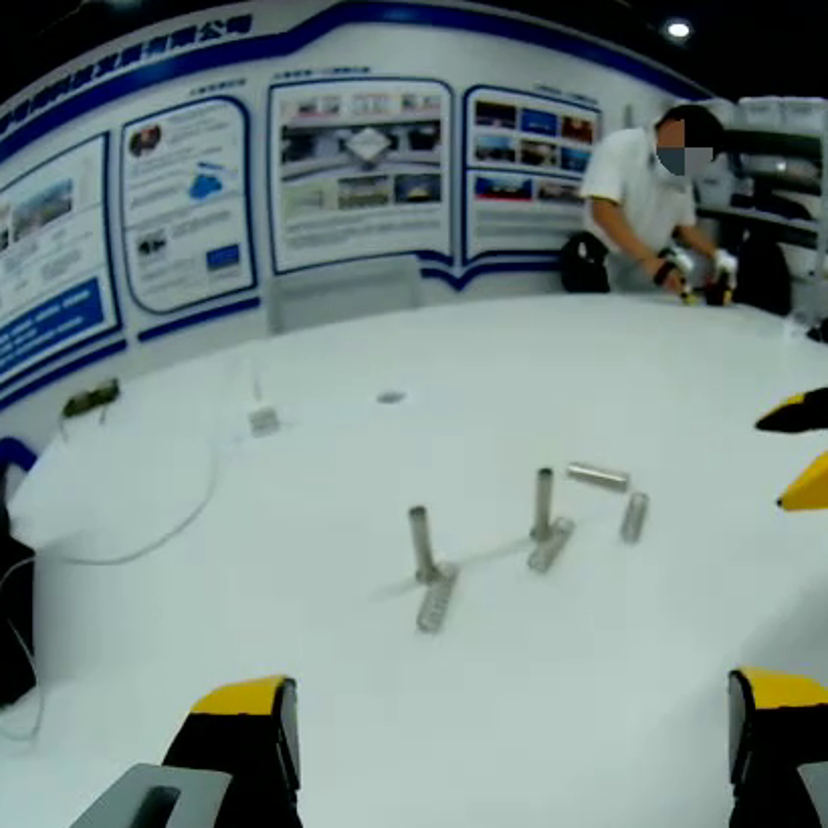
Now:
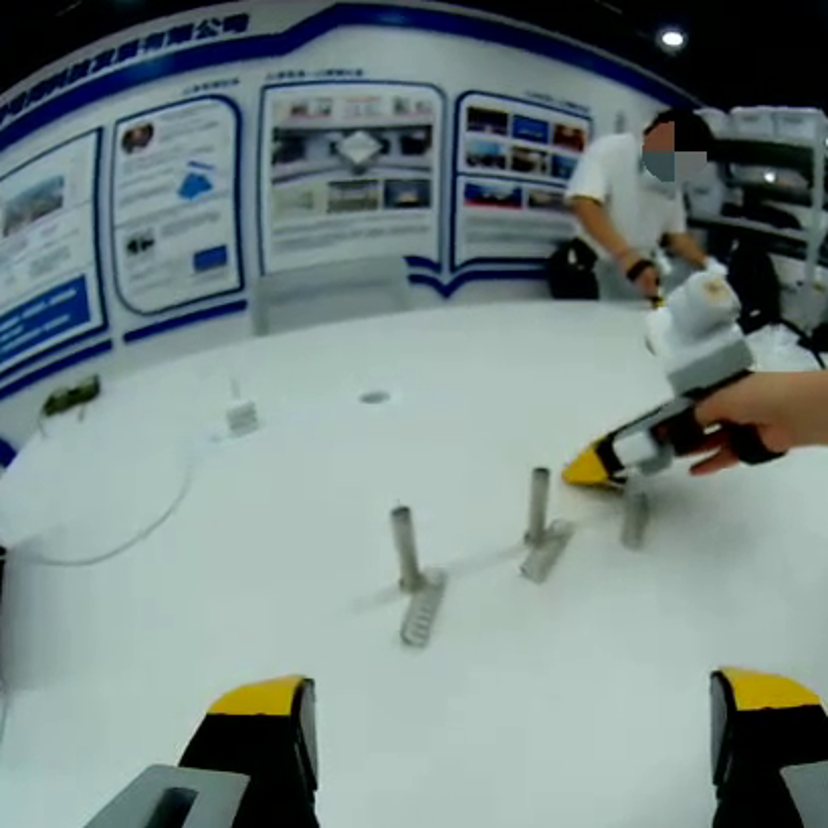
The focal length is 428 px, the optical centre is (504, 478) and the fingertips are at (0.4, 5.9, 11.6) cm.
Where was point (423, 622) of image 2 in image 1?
[437, 612]
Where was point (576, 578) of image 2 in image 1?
[581, 570]
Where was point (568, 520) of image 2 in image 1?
[571, 515]
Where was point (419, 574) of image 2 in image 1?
[433, 567]
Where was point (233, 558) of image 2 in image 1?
[258, 555]
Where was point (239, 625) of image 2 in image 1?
[264, 618]
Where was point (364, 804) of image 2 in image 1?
[376, 793]
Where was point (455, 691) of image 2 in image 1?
[465, 675]
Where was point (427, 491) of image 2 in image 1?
[440, 488]
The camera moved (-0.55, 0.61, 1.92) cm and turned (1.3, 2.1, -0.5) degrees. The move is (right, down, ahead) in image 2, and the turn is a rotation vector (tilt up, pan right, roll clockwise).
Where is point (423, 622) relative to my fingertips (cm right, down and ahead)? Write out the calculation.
Same point in image 1: (437, 612)
Lens distortion: small
Corrected for the turn = (437, 612) rotated by (-1.3, -2.1, 0.5) degrees = (419, 623)
Disparity in x = 419 - 423 = -4 px, too small to triangulate
Depth by eye ≈ 23.4 cm
Right of the camera ≈ -4.7 cm
Down from the camera ≈ 8.3 cm
Offset = (right, down, depth) - fingertips = (-4.7, 8.3, 23.4) - (0.4, 5.9, 11.6) = (-5.1, 2.4, 11.8) cm
Would the fingertips close on that exact spot? no
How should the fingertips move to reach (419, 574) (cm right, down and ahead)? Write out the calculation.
Same point in image 1: (433, 567)
Lens distortion: small
Corrected for the turn = (433, 567) rotated by (-1.3, -2.1, 0.5) degrees = (416, 577)
Disparity in x = 416 - 419 = -3 px, too small to triangulate
Depth by eye ≈ 25.7 cm
Right of the camera ≈ -5.3 cm
Down from the camera ≈ 6.0 cm
Offset = (right, down, depth) - fingertips = (-5.3, 6.0, 25.7) - (0.4, 5.9, 11.6) = (-5.7, 0.1, 14.1) cm
Would the fingertips close on that exact spot? no
